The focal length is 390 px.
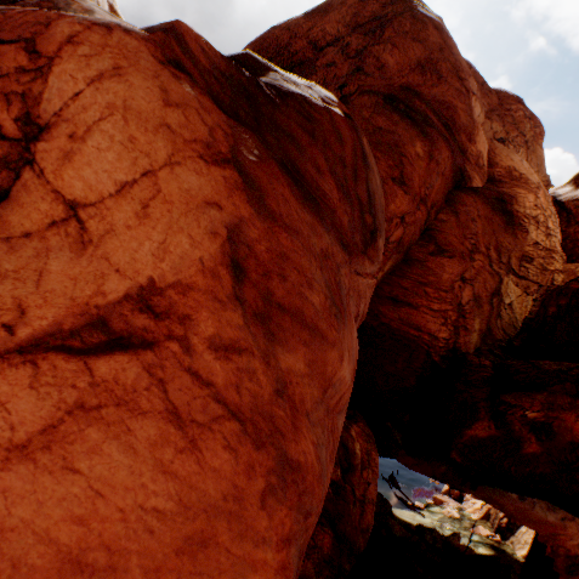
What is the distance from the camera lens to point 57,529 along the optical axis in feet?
16.9

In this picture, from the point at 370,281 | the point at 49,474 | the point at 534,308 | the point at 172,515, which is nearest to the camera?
the point at 49,474

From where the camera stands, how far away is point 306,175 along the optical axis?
10.8 metres

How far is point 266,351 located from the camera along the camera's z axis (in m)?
7.88

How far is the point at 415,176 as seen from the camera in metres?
19.1

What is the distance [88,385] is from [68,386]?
0.27 metres

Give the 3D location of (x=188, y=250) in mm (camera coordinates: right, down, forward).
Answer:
(-1856, -689, 7112)

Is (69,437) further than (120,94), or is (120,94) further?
(120,94)

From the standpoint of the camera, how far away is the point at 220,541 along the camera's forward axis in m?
6.24

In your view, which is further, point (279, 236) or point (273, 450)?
point (279, 236)

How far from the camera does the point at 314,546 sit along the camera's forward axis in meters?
12.9

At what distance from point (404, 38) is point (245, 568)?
26333 mm

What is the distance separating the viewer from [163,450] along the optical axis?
610 cm

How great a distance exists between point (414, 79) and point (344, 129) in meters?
12.6

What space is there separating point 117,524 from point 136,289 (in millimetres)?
3720

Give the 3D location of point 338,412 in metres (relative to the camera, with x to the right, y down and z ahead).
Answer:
(1.26, 3.24, 10.04)

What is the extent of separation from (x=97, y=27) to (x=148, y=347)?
699cm

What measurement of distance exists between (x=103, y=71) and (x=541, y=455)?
729 inches

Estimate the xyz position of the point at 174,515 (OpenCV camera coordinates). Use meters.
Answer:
(-1.85, 3.61, 5.91)

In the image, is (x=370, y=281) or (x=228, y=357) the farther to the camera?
(x=370, y=281)

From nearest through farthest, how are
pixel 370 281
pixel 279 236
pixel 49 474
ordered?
1. pixel 49 474
2. pixel 279 236
3. pixel 370 281

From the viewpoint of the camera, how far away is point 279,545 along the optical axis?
705 centimetres

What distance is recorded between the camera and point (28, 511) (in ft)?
16.6
